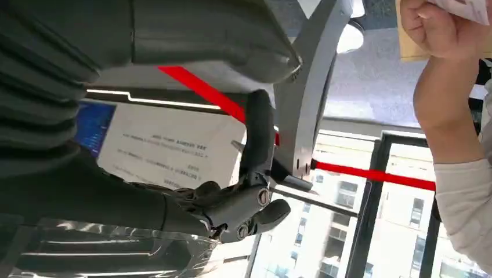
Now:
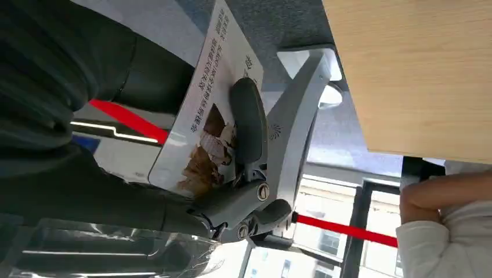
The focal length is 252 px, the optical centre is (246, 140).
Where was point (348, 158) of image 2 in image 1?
[367, 110]
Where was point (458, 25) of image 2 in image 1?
out of view
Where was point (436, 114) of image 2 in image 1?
out of view
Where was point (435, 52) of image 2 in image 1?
out of view
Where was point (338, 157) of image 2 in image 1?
[356, 110]
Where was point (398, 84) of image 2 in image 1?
out of view
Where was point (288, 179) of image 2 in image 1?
[307, 122]
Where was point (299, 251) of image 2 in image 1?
[316, 203]
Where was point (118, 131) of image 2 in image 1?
[132, 96]
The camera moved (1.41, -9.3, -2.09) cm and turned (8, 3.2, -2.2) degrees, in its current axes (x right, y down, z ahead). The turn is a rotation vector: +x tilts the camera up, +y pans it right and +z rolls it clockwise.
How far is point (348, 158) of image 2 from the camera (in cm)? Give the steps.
Match in image 1: (367, 110)
Lens distortion: small
With the camera's turn undone = (367, 110) rotated by (-8, -3.2, 2.2) degrees = (350, 150)
Parallax in y = 150 - 158 = -8 px, too small to triangulate
Depth ≈ 270.0 cm
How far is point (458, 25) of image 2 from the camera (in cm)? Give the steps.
Match in image 1: out of view, so can't triangulate
Depth ≈ 20.7 cm
